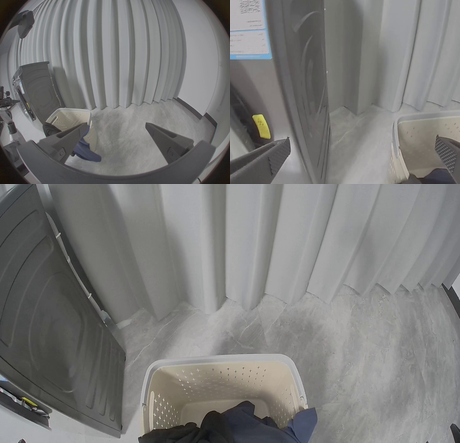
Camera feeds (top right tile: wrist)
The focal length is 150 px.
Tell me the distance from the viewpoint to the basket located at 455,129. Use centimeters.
48.6 centimetres

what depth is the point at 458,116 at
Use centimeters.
45.7 centimetres

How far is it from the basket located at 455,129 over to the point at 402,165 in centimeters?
31.6 centimetres

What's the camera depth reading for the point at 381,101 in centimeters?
97.7 centimetres

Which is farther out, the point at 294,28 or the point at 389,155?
the point at 389,155

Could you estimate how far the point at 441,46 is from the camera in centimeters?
73.5 centimetres

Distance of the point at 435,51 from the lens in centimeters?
71.8 centimetres

